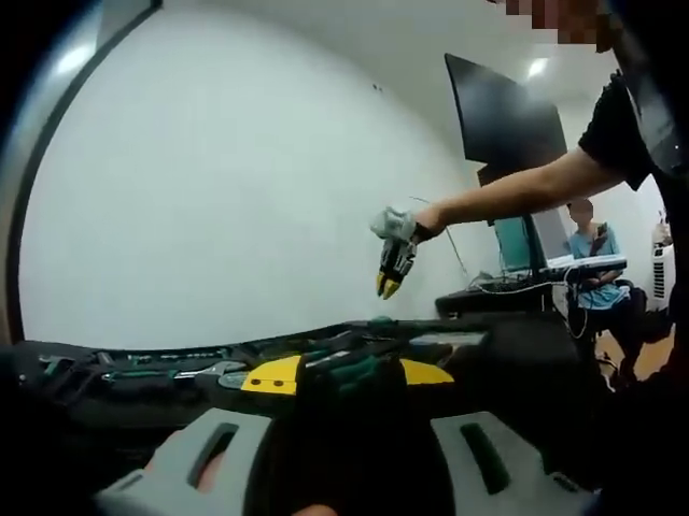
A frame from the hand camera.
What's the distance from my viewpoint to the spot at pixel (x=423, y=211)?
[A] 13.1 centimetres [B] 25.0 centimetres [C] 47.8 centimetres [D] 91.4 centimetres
C
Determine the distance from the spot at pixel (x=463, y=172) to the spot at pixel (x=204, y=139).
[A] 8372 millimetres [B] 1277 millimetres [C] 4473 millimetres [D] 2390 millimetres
D
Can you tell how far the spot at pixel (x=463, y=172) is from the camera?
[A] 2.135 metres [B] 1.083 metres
A
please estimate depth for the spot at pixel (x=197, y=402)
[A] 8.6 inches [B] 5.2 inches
B
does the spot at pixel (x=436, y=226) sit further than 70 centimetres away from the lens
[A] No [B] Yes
A
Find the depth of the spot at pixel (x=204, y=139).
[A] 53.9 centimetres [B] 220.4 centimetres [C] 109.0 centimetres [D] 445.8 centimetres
A
